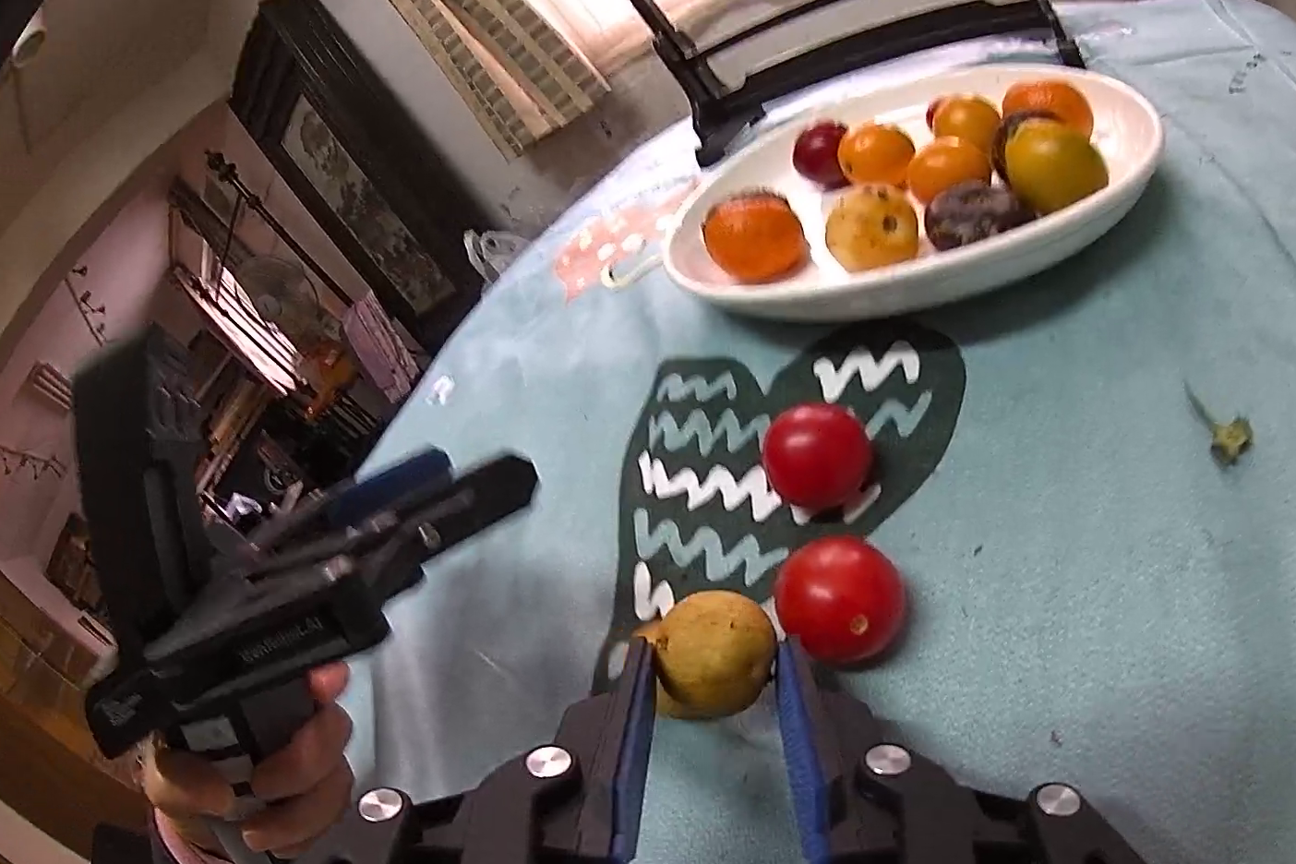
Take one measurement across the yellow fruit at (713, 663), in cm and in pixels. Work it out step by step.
Actual size ≈ 2.7 cm
Edges: (697, 593), (726, 715)
Size in the image = sqrt((726 - 697)^2 + (715 - 593)^2) = 125 px
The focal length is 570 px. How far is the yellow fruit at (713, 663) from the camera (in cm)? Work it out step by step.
Distance from the camera = focal length * actual size / size in the image = 570 * 2.7 / 125 = 12.3 cm
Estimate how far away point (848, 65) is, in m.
0.385
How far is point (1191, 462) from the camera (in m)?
0.103
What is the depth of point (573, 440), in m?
0.271
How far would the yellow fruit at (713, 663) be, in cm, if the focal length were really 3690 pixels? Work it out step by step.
Distance from the camera = focal length * actual size / size in the image = 3690 * 2.7 / 125 = 79.7 cm
